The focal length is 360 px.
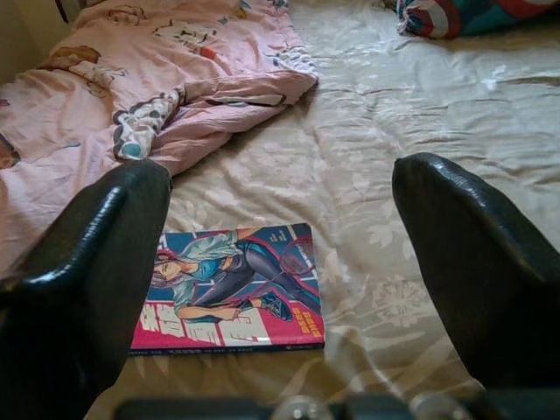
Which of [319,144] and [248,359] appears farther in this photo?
[319,144]

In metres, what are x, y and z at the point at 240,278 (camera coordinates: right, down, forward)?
(-0.033, 0.060, 0.275)

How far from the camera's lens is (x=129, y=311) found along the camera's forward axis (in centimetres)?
7.3

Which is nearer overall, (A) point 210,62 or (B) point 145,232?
(B) point 145,232

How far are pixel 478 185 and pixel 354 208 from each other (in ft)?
0.929

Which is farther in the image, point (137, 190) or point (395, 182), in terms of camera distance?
point (395, 182)

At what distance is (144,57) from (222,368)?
595mm

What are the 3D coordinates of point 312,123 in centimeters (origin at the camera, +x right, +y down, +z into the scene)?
(4.2, -11.0, 47.9)

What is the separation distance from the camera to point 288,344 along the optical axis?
24.0cm

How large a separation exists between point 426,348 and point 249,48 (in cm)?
60.4

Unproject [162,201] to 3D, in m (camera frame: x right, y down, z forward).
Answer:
(-0.033, -0.001, 0.095)

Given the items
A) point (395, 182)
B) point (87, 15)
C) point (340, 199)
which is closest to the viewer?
point (395, 182)

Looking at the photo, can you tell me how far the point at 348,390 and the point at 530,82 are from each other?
0.581 meters

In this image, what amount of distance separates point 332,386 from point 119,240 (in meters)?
0.218

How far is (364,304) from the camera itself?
0.273 meters

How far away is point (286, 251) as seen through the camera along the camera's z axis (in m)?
0.294

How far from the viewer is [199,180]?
1.260 ft

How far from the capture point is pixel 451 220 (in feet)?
0.236

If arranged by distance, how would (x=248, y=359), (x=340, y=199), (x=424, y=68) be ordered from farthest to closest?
1. (x=424, y=68)
2. (x=340, y=199)
3. (x=248, y=359)

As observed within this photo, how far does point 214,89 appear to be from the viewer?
0.472 m

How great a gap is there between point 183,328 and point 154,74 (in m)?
0.474

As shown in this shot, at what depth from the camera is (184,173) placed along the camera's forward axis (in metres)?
0.393

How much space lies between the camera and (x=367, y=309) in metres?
0.270
